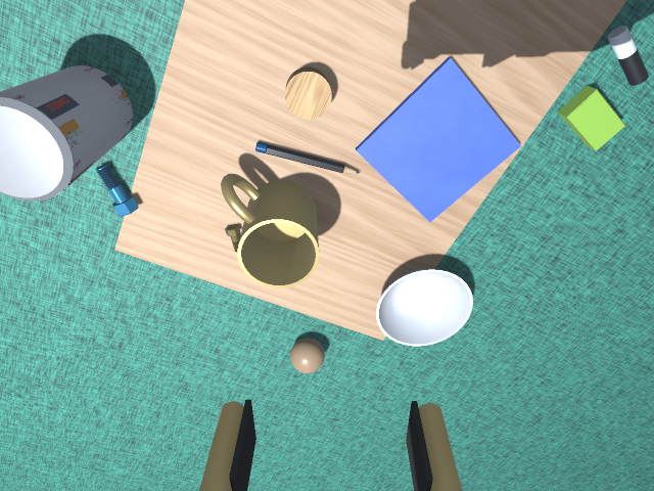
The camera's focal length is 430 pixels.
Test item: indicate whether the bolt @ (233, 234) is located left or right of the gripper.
Left
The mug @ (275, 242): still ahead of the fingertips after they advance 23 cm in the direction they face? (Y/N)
Y
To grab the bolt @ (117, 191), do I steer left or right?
Left
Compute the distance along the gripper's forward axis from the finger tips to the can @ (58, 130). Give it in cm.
Around 17.8 cm
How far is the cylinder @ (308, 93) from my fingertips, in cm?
Around 28.7 cm
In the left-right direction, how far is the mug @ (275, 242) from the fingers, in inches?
Left 2.2 in
